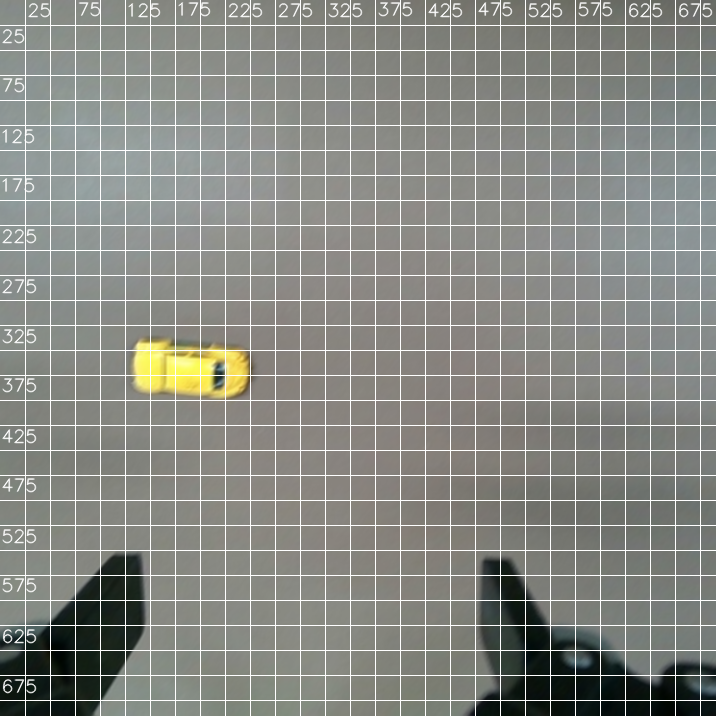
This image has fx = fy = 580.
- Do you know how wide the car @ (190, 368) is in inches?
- 1.7 in
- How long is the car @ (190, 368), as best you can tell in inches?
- 4.2 in
